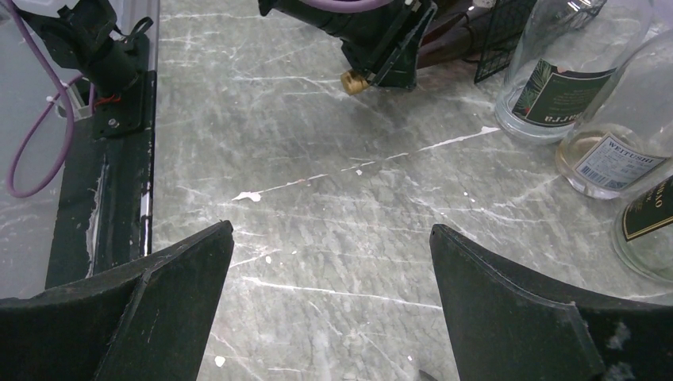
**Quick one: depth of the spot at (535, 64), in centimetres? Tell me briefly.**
32.1 cm.

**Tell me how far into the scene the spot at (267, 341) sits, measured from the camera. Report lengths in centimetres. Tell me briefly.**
Approximately 33.5 cm.

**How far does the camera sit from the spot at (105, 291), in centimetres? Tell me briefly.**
Looks like 7.4 cm.

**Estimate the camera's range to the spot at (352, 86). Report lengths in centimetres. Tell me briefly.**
39.4 cm, roughly.

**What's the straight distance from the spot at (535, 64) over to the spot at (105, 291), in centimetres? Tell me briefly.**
roughly 36.7 cm

